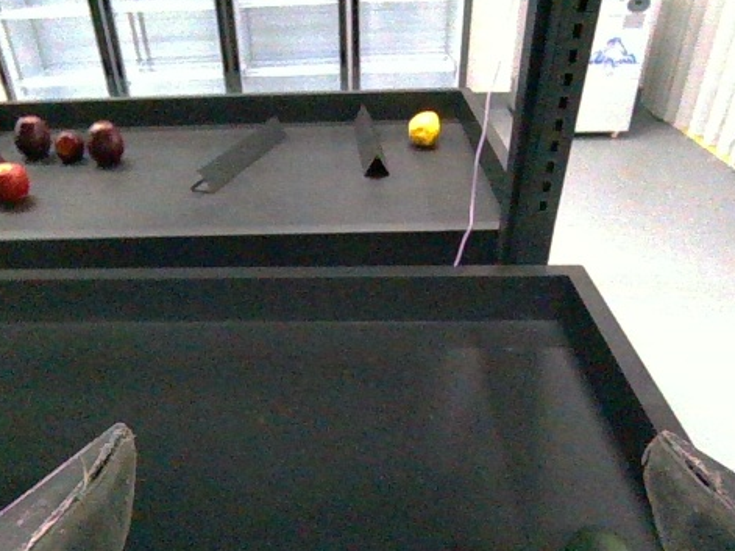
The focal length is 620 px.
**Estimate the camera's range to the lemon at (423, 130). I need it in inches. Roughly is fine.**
55in

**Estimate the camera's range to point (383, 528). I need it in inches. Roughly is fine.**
22in

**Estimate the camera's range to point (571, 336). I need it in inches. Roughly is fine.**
31in

